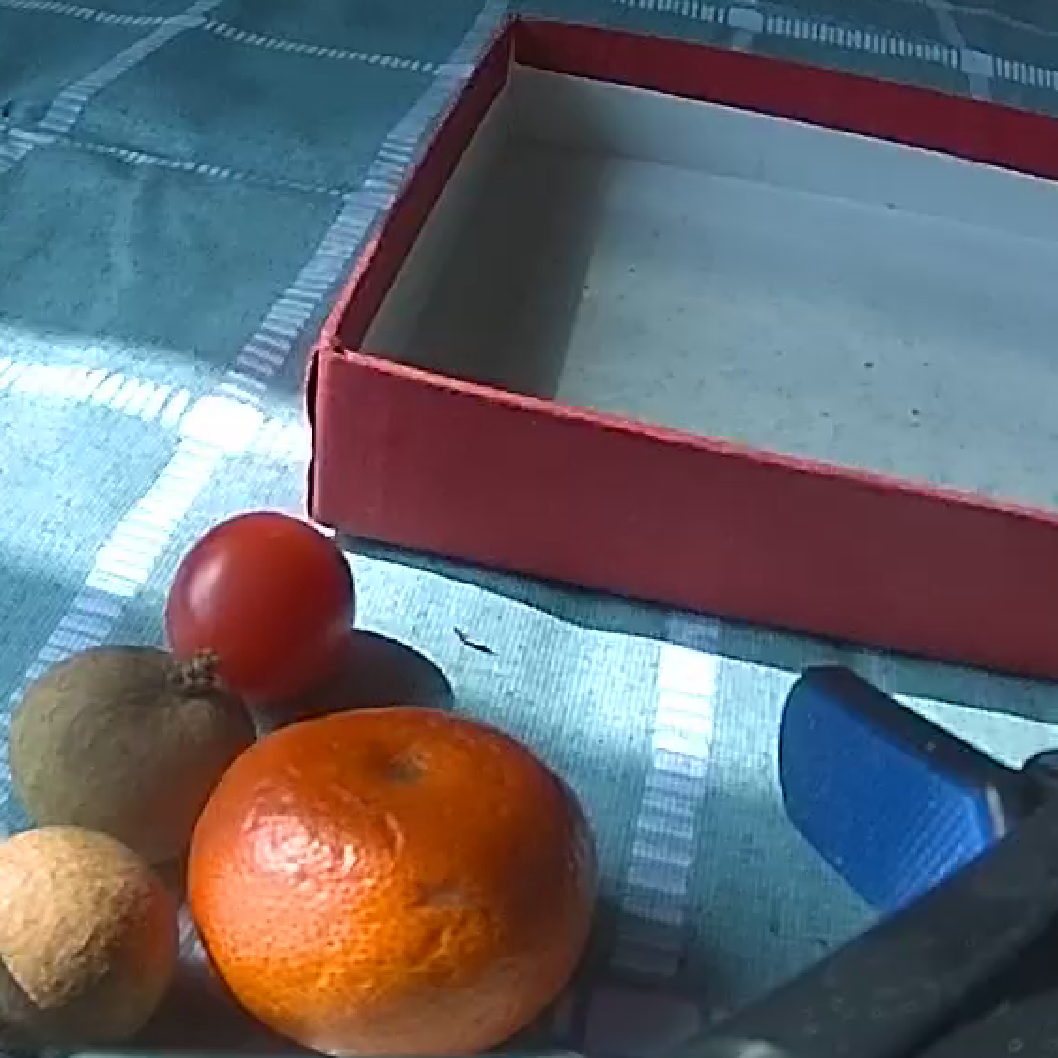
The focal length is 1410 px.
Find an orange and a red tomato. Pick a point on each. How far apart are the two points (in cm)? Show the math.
Orange: pixel (393, 878), depth ≈ 13.2 cm
Red tomato: pixel (258, 598), depth ≈ 18.7 cm
Offset in the image plane ≈ 2.4 cm
Depth offset = 18.7 - 13.2 = 5.5 cm
Distance = √(offset in the image plane² + depth offset²) = √(2.4² + 5.5²) = 6.0 cm
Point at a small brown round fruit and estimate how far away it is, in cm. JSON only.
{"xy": [59, 936], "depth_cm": 13.2}
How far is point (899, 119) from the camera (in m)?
0.346
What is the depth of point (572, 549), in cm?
21.2
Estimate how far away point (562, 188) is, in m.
0.346
